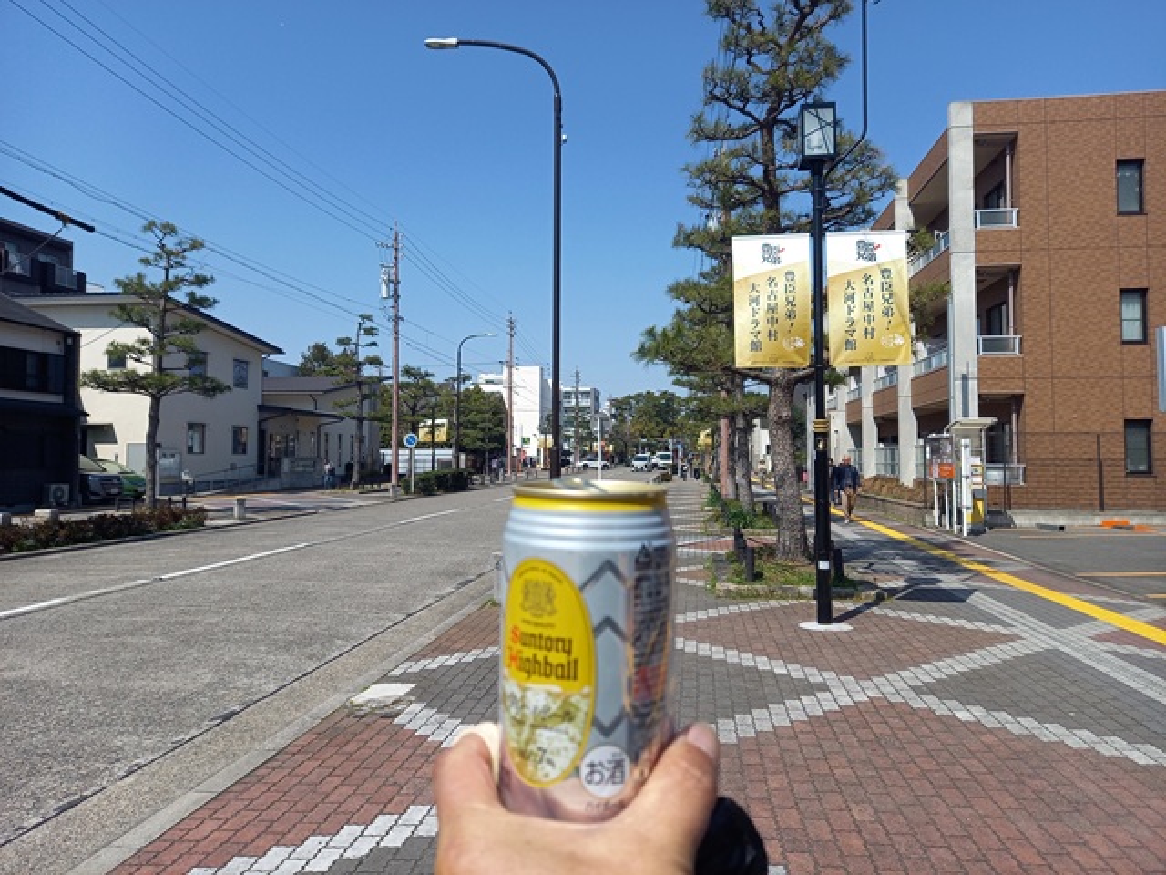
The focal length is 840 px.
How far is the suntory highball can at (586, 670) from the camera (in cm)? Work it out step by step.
Edges: (590, 480), (581, 822)
True span ≈ 13.1 cm
Span in the image = sqrt((590 - 581)^2 + (822 - 480)^2) = 342 px
Depth = focal length * true span / span in the image = 840 * 13.1 / 342 = 32.2 cm
